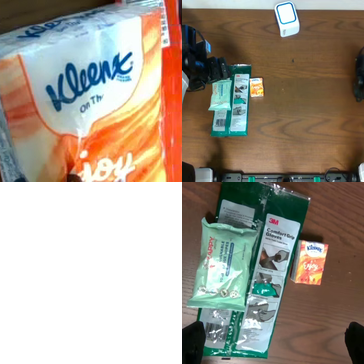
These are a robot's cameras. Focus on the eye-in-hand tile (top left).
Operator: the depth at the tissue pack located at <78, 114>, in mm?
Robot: 85mm
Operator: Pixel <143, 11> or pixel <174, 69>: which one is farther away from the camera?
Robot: Pixel <174, 69>
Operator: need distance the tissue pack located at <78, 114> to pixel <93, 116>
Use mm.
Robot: 5mm
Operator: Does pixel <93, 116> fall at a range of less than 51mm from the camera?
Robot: No
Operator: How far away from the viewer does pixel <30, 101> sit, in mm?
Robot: 77mm
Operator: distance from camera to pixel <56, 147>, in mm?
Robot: 82mm
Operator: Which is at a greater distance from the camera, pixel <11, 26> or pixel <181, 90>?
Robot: Pixel <181, 90>
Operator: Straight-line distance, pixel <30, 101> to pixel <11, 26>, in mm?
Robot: 30mm
